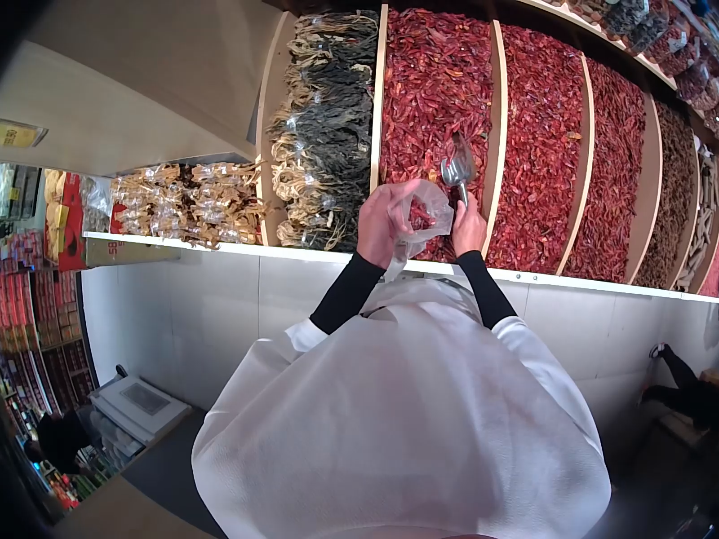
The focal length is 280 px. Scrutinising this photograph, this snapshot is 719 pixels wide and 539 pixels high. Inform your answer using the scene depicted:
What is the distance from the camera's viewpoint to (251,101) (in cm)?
48.9

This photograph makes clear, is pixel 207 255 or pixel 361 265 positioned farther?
pixel 207 255

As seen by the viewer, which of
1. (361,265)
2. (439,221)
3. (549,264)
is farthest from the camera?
(549,264)

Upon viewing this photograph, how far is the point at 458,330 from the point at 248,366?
0.308m

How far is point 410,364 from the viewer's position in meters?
0.288

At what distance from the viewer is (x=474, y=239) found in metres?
0.510

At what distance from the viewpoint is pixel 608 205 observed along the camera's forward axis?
52.2 centimetres

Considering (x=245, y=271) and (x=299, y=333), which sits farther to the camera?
(x=245, y=271)

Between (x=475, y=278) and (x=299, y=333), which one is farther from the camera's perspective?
(x=475, y=278)

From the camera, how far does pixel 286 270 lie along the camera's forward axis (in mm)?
1623

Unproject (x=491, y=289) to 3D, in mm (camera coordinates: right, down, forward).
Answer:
(249, 38, 481)

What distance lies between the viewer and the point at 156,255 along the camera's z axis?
1639mm

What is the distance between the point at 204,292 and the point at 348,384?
184.7cm

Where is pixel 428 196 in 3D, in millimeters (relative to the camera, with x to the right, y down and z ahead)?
(120, -130, 465)

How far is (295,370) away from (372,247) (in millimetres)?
192

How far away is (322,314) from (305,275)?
1218 millimetres

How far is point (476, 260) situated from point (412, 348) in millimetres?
283

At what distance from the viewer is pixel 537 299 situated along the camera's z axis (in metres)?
1.446

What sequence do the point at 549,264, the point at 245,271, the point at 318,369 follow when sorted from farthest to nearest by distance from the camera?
the point at 245,271, the point at 549,264, the point at 318,369

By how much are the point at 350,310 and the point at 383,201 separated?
0.559ft

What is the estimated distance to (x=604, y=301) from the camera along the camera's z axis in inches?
50.93

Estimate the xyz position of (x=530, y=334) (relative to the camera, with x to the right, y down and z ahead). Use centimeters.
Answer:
(28.1, 10.8, 38.5)

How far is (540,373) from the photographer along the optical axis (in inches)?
11.81
